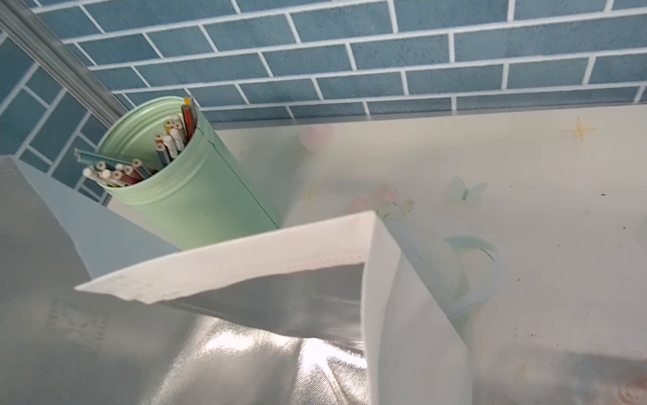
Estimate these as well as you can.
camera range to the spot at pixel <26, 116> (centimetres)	60.1
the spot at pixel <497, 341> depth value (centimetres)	30.4
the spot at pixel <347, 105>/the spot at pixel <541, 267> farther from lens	spot at pixel <347, 105>
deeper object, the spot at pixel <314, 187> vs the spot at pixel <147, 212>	spot at pixel <314, 187>
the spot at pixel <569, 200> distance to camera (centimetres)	35.7
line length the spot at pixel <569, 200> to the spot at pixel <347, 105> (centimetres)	32.9
